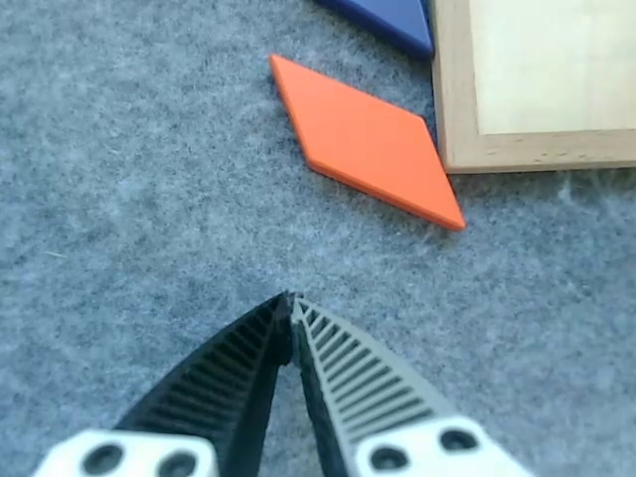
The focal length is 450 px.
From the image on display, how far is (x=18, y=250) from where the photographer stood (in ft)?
0.44

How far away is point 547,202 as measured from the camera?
13.2 cm

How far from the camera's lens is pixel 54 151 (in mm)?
137

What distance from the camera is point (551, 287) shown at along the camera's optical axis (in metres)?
0.13

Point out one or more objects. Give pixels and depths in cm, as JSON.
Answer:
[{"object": "orange parallelogram", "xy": [368, 144], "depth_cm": 12.7}]

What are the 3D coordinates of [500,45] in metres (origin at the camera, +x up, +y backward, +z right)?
(0.058, -0.135, 0.055)

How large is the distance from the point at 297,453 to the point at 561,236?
0.10m

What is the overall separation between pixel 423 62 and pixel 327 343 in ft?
0.30

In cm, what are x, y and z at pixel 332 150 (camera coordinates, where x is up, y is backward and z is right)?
(2.4, -12.5, 0.4)

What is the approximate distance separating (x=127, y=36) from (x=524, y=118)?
4.85 inches

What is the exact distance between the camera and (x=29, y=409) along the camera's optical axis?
5.10 inches

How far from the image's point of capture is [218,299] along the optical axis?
0.13 meters

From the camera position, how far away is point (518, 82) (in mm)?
135

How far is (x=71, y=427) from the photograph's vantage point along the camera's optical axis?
12.9cm
